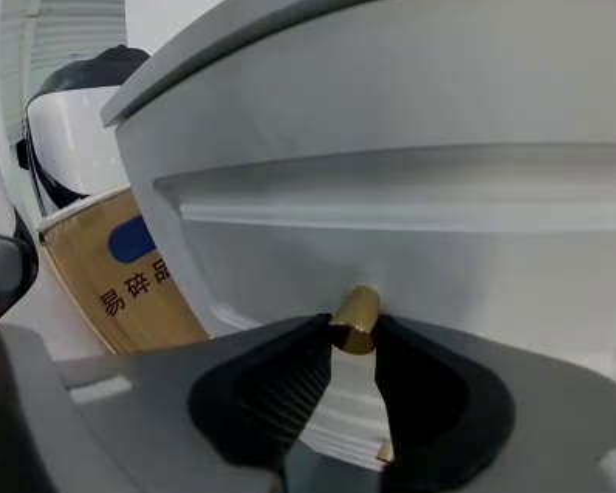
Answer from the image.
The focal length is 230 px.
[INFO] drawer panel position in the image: (458, 246)
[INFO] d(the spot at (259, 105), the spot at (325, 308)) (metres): 0.09
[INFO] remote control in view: no
